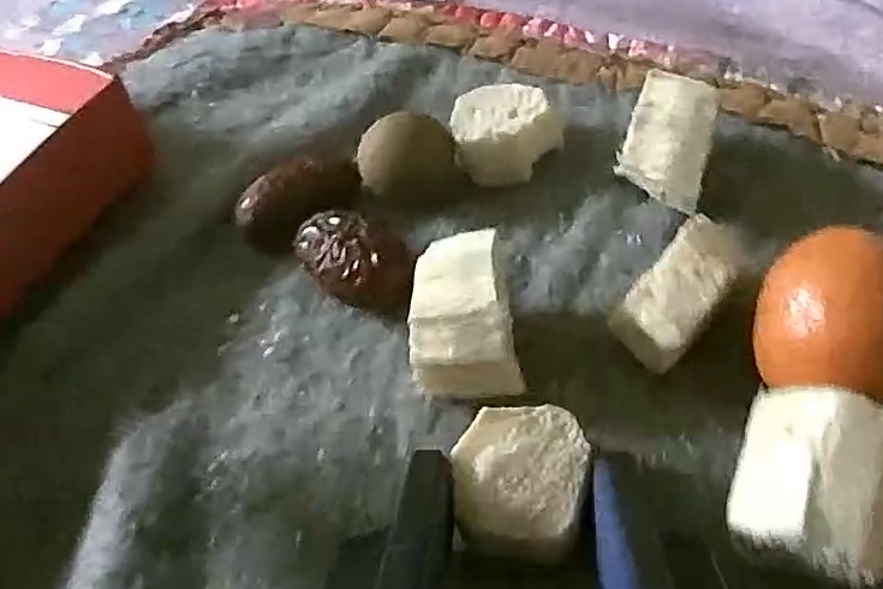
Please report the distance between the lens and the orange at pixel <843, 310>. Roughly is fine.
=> The orange at pixel <843, 310> sits about 11cm away.
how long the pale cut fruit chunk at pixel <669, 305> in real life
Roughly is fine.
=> Estimated 3cm.
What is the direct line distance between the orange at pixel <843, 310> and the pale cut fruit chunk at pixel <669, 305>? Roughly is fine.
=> They're about 3cm apart.
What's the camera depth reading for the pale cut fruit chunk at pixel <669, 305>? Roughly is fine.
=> Somewhere near 13cm.
